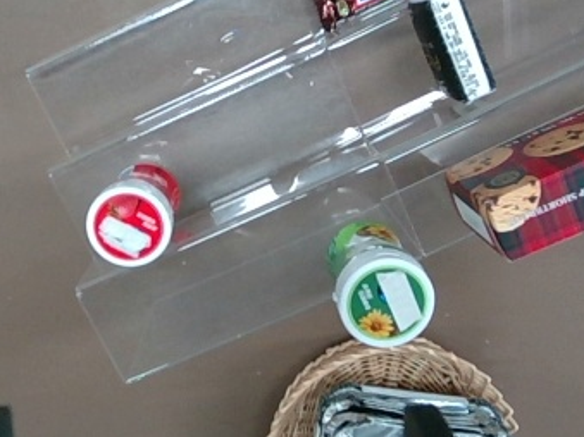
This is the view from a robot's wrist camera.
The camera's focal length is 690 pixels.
What distance is point (240, 398) from the camera at? Report lengths in centimeters.
=> ~64 cm
Depth to point (52, 332), please. Report lengths in centimeters.
=> ~61 cm
Camera-to-point (61, 284) range? Report lengths in centimeters.
=> ~60 cm
the depth at point (54, 258)? Report lengths in centimeters.
=> ~60 cm
